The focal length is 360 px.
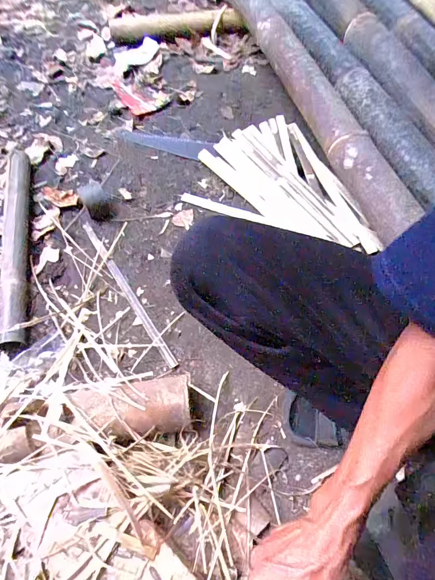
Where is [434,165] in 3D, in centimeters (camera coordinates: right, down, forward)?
(40.7, -23.3, 67.2)

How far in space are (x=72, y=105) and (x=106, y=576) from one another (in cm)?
106.6

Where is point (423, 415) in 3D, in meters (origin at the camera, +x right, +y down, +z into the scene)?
(0.183, 0.111, 0.318)

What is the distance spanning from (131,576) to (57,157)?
86.6 centimetres

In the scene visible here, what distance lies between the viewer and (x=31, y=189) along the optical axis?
0.828 metres

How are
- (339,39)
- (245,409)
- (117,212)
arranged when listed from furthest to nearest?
(339,39) → (117,212) → (245,409)

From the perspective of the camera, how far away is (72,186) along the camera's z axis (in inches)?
32.98

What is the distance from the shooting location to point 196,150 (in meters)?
0.897

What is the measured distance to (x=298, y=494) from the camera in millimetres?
540

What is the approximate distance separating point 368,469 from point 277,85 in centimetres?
98.7

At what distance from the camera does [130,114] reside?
0.961m

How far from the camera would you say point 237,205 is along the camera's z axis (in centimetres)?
80.7

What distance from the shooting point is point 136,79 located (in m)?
1.048

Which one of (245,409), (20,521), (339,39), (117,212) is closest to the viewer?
(20,521)

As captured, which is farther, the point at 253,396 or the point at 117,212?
the point at 117,212

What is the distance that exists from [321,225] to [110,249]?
442mm

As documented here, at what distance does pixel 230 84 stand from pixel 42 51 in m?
0.612

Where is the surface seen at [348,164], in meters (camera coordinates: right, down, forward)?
(0.259, -0.248, 0.712)

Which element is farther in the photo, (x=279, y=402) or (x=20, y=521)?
(x=279, y=402)

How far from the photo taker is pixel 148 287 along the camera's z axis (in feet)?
2.323

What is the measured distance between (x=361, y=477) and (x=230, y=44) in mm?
1249

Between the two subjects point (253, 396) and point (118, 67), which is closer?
point (253, 396)

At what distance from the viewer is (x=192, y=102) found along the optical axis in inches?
39.71
